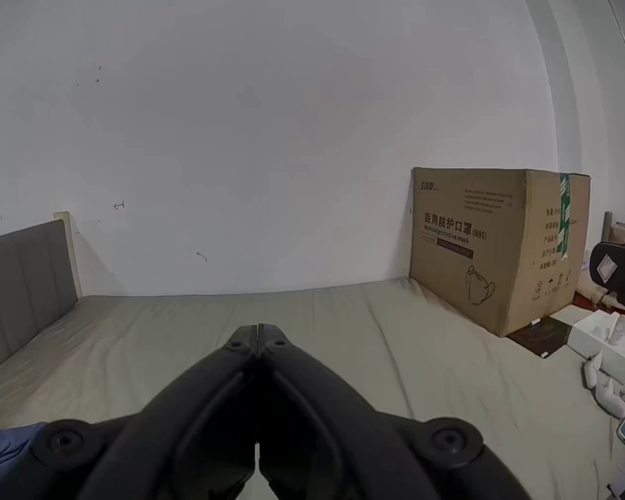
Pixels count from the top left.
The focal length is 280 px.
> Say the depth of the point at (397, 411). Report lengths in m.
0.517 m
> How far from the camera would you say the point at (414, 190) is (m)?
1.201 m
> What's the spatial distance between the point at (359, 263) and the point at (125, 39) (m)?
1.396 m
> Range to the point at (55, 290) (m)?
0.730 m
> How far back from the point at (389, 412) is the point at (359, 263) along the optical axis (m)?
0.702 m
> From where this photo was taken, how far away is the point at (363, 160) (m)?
1.110 m
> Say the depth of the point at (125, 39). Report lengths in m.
0.726 m
